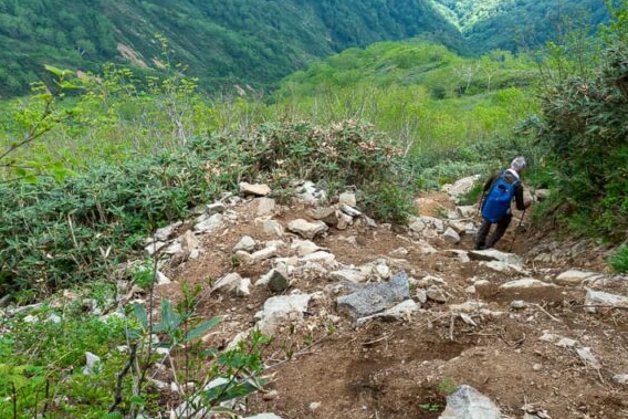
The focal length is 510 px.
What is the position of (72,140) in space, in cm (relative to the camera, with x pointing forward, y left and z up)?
(1424, 643, 184)

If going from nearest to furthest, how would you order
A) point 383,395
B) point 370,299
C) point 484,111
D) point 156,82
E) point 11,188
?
point 383,395
point 370,299
point 11,188
point 156,82
point 484,111

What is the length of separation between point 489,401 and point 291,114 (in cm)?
793

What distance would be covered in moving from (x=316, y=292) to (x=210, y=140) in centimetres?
458

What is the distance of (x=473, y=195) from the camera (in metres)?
11.2

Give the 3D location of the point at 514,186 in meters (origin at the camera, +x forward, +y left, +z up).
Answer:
(7.35, -2.99, 0.34)

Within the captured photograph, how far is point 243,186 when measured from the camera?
719 cm

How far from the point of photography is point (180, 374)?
3224 mm

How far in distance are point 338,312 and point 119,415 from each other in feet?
8.37

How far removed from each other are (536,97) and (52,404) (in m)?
8.15

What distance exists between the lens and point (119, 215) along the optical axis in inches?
261

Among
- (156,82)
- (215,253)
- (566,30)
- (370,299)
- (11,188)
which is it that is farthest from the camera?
(156,82)

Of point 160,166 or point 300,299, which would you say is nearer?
point 300,299

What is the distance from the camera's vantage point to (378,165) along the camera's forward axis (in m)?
8.29

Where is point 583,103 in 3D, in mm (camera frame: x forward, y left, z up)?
(6775, -3737, 1473)

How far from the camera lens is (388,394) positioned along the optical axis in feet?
9.86

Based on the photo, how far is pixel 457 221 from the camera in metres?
9.49

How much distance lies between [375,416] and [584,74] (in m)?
6.49

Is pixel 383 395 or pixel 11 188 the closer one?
pixel 383 395

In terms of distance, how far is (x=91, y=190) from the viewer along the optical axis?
22.4 ft

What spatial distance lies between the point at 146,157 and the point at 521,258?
570cm

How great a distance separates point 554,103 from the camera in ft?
24.1
